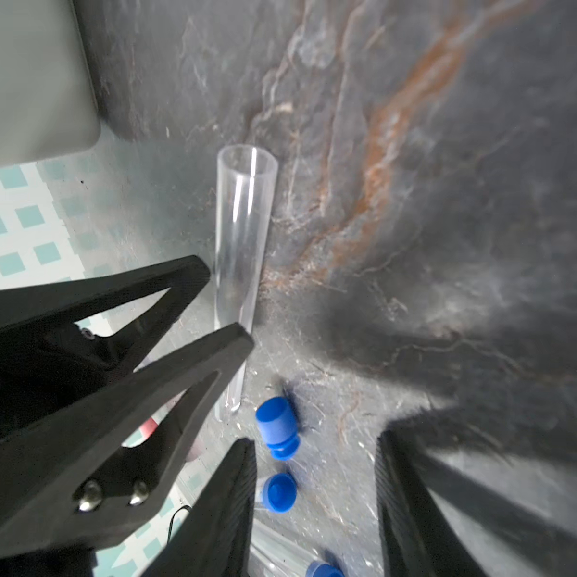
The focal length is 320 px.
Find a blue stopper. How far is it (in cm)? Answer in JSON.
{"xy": [277, 421], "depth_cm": 12.6}
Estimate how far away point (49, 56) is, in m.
0.14
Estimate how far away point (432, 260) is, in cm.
6.3
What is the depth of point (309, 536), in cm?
17.8
